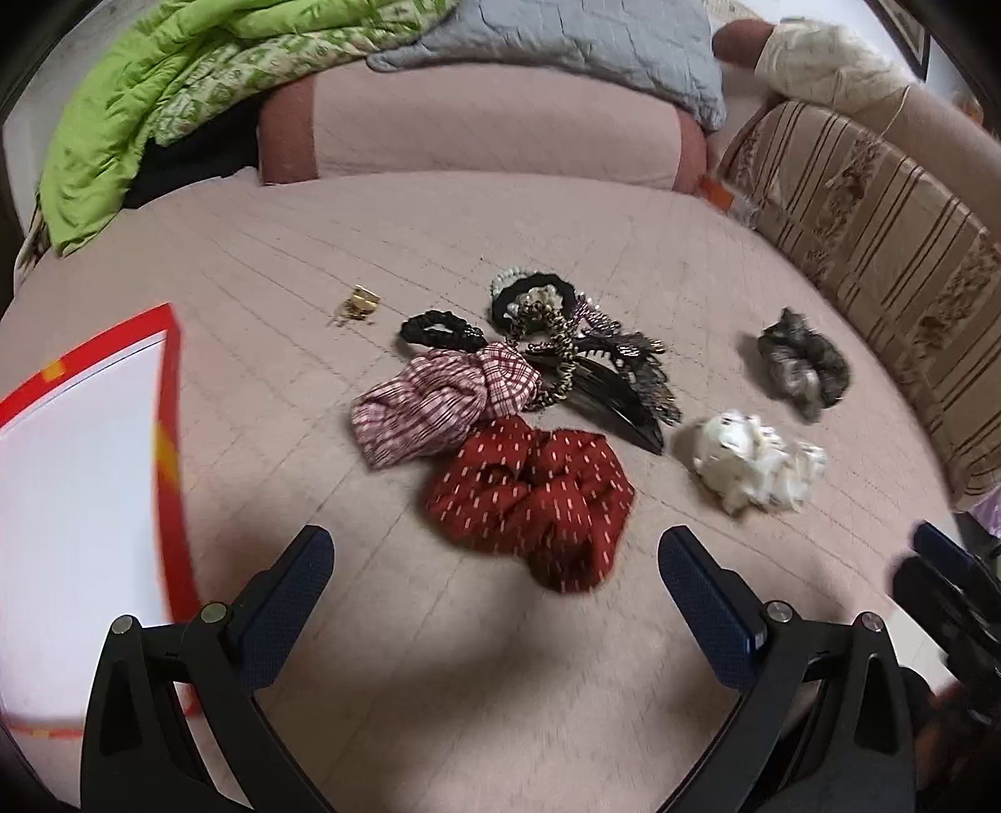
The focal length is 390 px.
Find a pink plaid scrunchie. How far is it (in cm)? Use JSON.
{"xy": [437, 408], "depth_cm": 16.1}
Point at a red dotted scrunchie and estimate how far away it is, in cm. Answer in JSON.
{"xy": [531, 494], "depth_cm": 14.4}
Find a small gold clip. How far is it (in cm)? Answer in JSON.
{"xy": [359, 304], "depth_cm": 24.4}
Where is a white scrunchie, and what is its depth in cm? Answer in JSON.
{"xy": [751, 465], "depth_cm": 16.6}
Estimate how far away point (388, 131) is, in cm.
41.8
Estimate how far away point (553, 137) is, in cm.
48.1
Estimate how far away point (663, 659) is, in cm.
14.0
